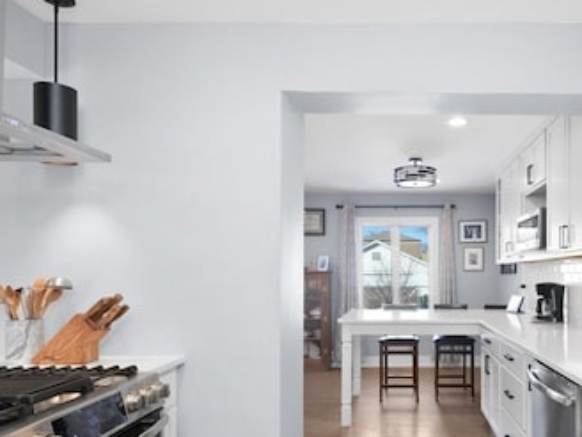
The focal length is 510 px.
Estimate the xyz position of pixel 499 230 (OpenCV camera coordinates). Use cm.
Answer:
(247, 13, 571)

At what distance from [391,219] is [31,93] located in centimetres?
530

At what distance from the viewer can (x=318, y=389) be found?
5691 mm

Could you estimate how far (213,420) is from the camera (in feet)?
7.90

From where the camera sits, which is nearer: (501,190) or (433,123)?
(433,123)

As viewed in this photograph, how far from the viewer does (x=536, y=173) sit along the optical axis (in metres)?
3.94

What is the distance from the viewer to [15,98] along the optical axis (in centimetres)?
282

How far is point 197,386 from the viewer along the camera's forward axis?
2.44 m

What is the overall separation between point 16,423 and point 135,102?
1.61 metres

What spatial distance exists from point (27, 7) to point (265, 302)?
1.66 m

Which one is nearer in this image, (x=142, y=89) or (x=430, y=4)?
(x=430, y=4)

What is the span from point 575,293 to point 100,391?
335 cm

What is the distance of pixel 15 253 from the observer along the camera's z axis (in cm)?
269

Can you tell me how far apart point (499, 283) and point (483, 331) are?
3270 mm

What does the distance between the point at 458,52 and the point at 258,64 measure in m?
0.94

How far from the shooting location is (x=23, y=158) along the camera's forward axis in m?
2.15

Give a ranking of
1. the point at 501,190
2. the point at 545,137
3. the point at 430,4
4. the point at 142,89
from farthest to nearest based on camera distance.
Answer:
the point at 501,190 > the point at 545,137 > the point at 142,89 > the point at 430,4

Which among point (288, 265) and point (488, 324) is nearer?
point (288, 265)

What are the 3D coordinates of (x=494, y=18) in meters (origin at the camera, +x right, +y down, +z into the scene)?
(0.94, -0.91, 2.31)

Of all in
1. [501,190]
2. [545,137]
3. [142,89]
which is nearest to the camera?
[142,89]

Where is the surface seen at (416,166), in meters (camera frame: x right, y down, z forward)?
(1.15, -0.47, 4.57)

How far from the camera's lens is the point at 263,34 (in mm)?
2581

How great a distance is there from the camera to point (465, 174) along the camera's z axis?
592 centimetres
